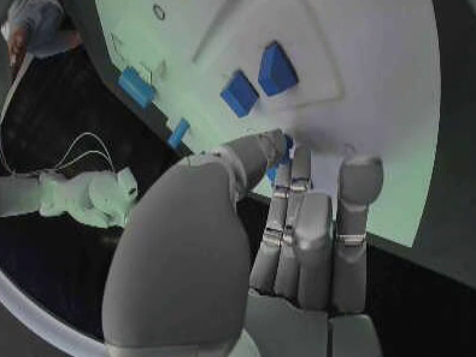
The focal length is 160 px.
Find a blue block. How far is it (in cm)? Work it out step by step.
Location: (277, 75)
Endpoints: (264, 55), (285, 90)
Apparent size = sqrt((285 - 264)**2 + (90 - 55)**2) = 41 px
Physical size ~ 2.1 cm
Depth = focal length * physical size / apparent size = 160 * 2.1 / 41 = 8.2 cm
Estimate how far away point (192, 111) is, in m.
0.230
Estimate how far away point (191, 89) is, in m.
0.181
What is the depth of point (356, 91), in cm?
7.2
